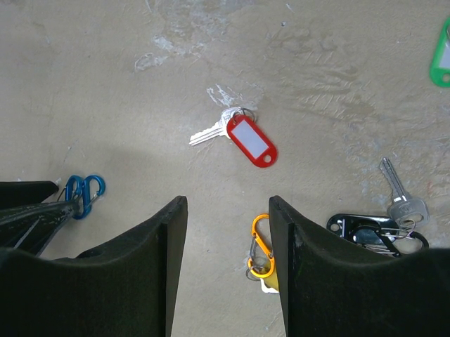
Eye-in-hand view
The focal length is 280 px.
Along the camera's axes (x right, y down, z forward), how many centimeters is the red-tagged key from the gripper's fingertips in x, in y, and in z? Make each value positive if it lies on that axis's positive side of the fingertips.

(1.2, -4.9, 7.0)

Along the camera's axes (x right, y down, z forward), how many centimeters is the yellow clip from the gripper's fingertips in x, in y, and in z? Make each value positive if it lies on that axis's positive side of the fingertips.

(2.3, 3.8, 7.2)

